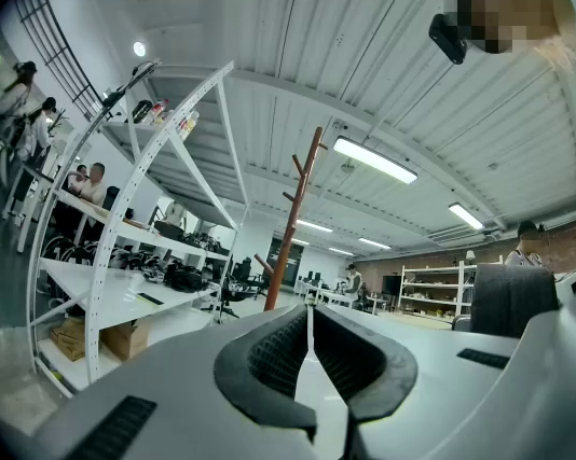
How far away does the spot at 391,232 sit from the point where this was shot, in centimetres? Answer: Maybe 426.0 centimetres.
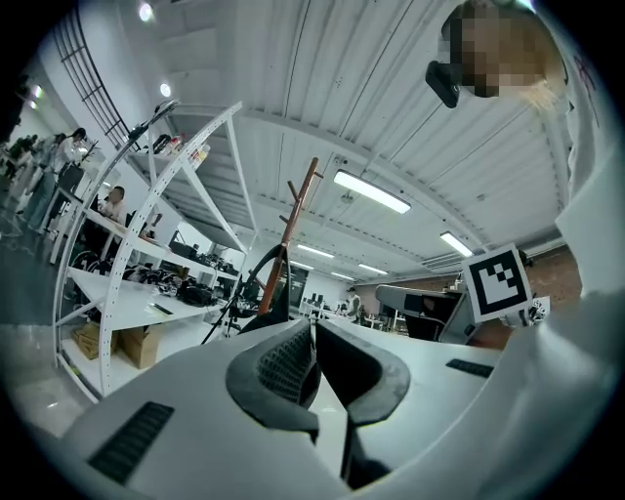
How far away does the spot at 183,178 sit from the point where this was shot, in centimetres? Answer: Maybe 60.4 centimetres.
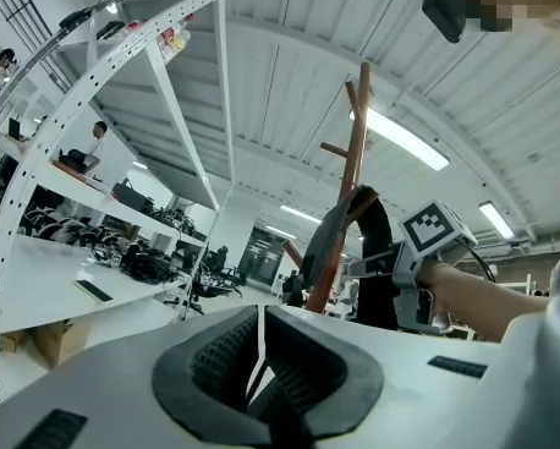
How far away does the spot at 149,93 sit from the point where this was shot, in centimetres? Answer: Maybe 48.1 centimetres.
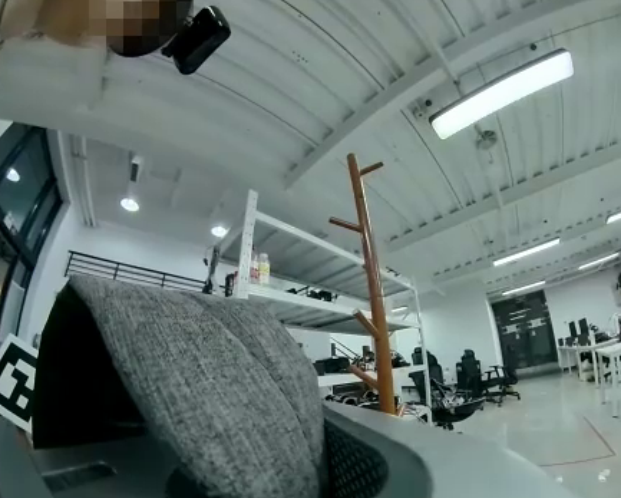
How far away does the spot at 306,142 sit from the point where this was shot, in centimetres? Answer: Maybe 192.5 centimetres.
